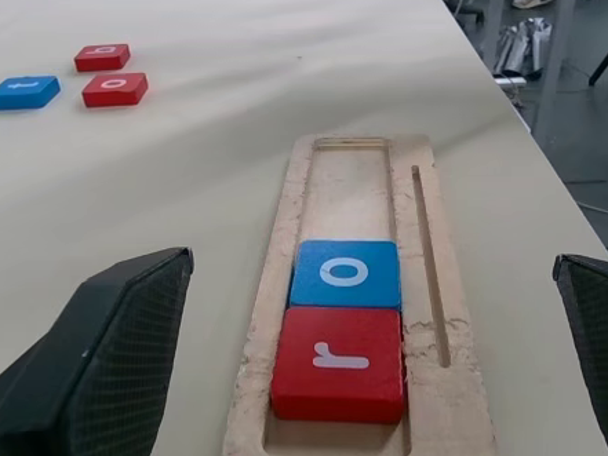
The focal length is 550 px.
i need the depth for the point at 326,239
Approximately 19.0 centimetres.
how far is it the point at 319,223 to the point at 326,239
Roughly 1.0 centimetres in a straight line.
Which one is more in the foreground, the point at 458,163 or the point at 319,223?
The point at 319,223, it seems.
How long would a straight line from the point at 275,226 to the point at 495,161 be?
It comes to 10.8 centimetres.
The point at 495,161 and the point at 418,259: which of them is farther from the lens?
The farther one is the point at 495,161.
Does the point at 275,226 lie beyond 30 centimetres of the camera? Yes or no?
no
